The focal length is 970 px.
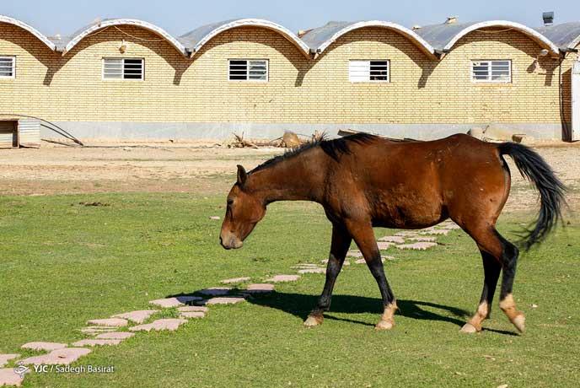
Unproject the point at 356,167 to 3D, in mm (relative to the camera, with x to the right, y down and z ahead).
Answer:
(646, -259, 9461)

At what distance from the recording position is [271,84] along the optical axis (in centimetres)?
3862

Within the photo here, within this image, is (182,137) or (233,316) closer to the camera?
(233,316)

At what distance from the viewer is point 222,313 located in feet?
32.0

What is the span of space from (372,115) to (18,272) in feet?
91.2

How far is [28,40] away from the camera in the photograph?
123 feet

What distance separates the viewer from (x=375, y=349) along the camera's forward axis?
8.05 meters

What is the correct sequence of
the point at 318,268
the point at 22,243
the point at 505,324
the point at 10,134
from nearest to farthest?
1. the point at 505,324
2. the point at 318,268
3. the point at 22,243
4. the point at 10,134

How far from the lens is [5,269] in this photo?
12531mm

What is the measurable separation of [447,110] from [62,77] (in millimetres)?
15350

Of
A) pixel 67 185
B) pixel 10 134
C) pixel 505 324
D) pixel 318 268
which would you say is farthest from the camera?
pixel 10 134

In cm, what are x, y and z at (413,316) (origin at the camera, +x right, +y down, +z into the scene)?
(122, 121, 959)

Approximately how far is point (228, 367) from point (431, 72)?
1294 inches

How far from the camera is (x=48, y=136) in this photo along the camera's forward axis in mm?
37125

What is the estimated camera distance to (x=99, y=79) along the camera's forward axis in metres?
38.0

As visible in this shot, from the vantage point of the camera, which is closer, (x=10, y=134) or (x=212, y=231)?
(x=212, y=231)

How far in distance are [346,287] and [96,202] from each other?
10.0m

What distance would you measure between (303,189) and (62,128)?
96.2 ft

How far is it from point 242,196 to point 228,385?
10.6ft

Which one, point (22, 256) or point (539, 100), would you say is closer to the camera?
point (22, 256)

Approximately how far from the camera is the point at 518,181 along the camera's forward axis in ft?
78.7

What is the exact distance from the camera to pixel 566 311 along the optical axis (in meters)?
9.70

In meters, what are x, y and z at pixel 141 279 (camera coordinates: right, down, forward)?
(-1.84, 1.06, 11.95)
